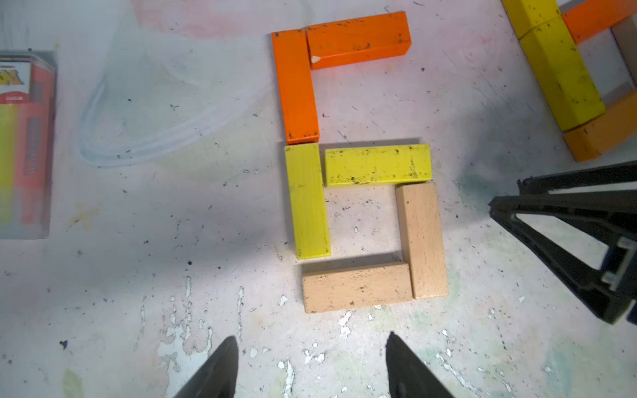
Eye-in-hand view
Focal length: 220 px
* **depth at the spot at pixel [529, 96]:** 21 centimetres
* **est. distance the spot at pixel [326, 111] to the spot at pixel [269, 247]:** 12 centimetres
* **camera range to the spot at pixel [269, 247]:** 19 centimetres
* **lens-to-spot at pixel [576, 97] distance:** 19 centimetres
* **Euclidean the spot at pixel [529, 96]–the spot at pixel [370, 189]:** 17 centimetres
